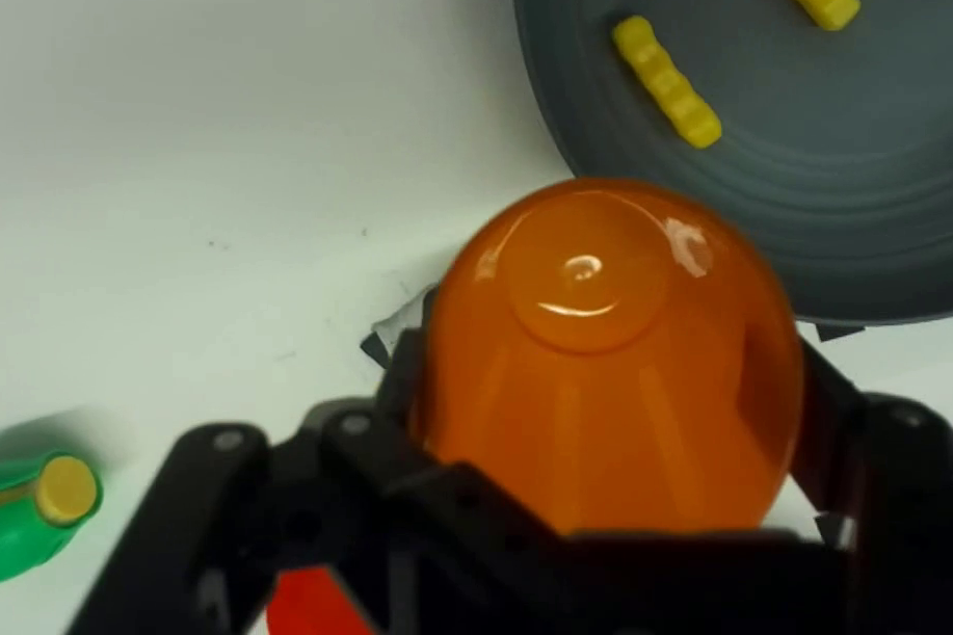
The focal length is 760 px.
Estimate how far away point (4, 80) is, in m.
0.281
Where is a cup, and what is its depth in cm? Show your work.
Location: (604, 386)
Endpoints: (428, 321), (803, 402)
Size in the image = sqrt((803 - 428)**2 + (402 - 321)**2) = 384 px
Physical size ~ 7.1 cm
Depth = focal length * physical size / size in the image = 760 * 7.1 / 384 = 14.1 cm
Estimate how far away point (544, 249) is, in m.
0.152
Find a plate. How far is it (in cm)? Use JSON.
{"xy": [938, 135], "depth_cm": 28.1}
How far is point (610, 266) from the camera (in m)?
0.151
